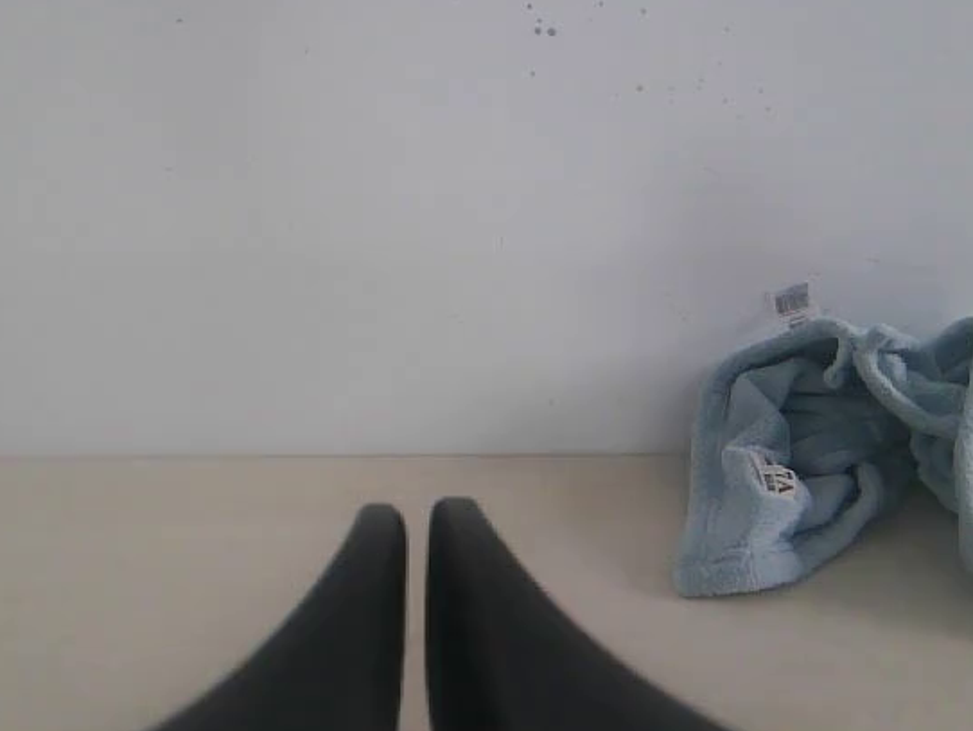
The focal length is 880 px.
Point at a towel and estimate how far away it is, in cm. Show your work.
Pixel: (824, 417)
Opposite edges: (833, 320), (833, 555)
Size in the image = 555 - 320 = 235 px
Real size: about 14.3 cm
Distance = focal length * real size / size in the image = 880 * 14.3 / 235 = 53.5 cm
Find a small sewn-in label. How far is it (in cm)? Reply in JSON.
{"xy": [776, 476], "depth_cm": 52.2}
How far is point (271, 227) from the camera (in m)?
0.647
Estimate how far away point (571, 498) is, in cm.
63.7
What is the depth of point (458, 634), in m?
0.084
